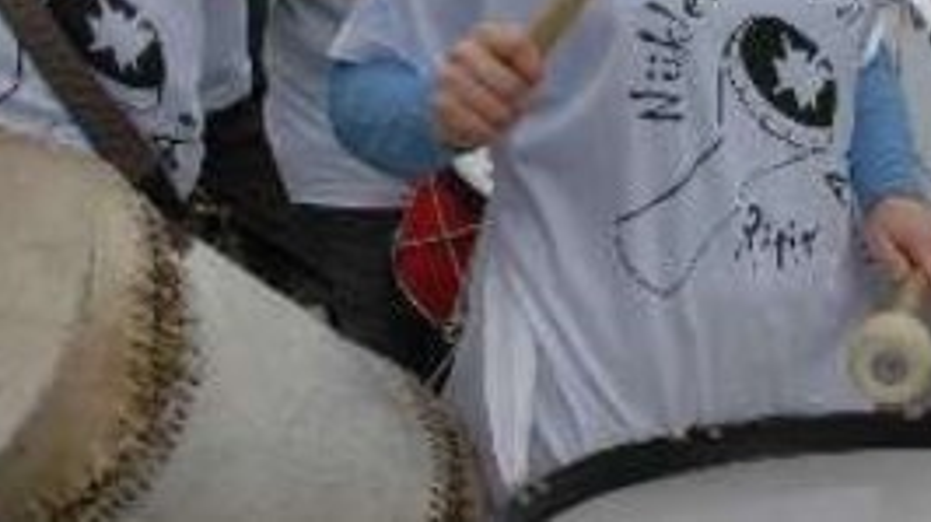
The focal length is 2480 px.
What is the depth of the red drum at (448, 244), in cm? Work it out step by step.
Edge pixels: (482, 152), (442, 337)
Real size ~ 26.9 cm
Size in pixels = sqrt((482 - 442)**2 + (337 - 152)**2) = 189 px
Distance from the camera = focal length * real size / size in pixels = 2480 * 26.9 / 189 = 353.0 cm
